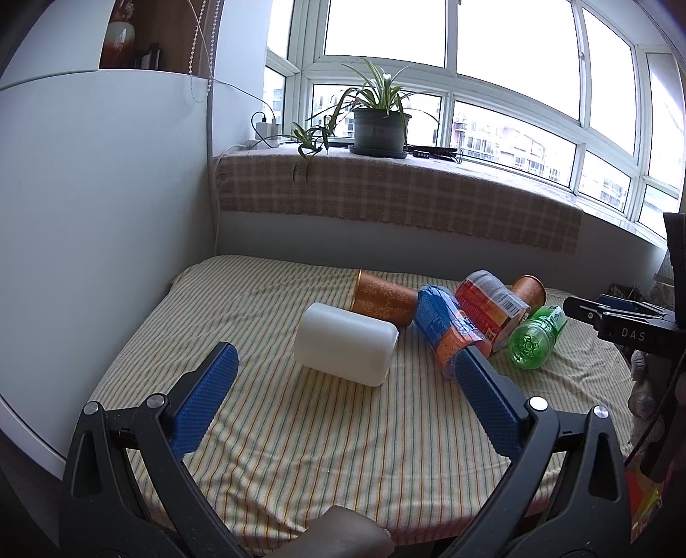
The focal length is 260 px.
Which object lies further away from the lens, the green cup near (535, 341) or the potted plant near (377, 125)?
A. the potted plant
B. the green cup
A
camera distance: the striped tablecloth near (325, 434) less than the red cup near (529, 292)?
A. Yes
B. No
A
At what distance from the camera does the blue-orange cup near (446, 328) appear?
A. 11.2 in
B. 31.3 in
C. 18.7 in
A
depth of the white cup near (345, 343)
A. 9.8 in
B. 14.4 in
A
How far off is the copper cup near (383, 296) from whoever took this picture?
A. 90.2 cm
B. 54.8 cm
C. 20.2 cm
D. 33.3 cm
D
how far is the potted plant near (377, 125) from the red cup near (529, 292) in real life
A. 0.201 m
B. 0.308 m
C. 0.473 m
C
